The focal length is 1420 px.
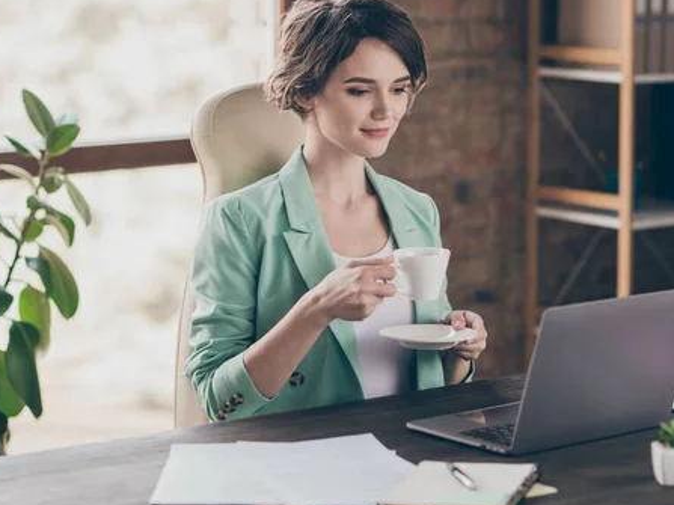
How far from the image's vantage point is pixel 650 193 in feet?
13.5

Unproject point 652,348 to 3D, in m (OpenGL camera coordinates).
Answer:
(0.39, -0.12, -1.73)

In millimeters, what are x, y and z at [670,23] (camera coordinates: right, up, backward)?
(867, 596, -3655)

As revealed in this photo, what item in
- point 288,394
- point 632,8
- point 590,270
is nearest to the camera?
point 288,394

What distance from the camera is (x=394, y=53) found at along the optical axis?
215 cm

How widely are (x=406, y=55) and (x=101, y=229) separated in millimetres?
1514

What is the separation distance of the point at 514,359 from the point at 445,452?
2.35 metres

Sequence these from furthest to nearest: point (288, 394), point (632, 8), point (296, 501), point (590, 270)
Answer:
point (590, 270), point (632, 8), point (288, 394), point (296, 501)

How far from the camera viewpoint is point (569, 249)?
4.13m

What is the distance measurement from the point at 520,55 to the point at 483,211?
448 millimetres

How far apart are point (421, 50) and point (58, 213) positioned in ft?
3.30

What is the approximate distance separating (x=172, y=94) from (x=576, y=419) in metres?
2.03

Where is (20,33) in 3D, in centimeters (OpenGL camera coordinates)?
(-73, 51, -331)

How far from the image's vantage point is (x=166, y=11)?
3.51 m

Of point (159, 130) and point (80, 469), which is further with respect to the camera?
point (159, 130)

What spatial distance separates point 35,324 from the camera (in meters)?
2.91

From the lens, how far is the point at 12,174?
3223mm

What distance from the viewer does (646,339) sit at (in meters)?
1.72

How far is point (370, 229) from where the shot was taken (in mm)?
2243

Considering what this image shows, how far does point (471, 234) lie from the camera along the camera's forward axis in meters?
3.90

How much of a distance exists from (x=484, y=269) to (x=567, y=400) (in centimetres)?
226

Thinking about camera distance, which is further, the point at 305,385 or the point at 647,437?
the point at 305,385

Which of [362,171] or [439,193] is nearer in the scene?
[362,171]
